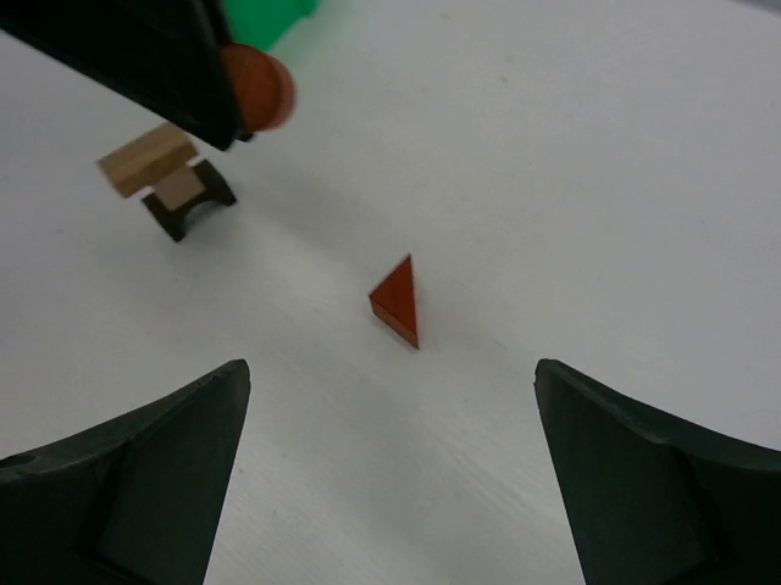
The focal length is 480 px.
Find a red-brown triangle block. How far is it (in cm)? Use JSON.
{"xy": [392, 299], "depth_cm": 30.2}
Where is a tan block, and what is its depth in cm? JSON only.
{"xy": [137, 165], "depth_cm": 31.2}
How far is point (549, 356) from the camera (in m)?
0.31
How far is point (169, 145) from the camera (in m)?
0.32
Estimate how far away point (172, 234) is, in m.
0.35
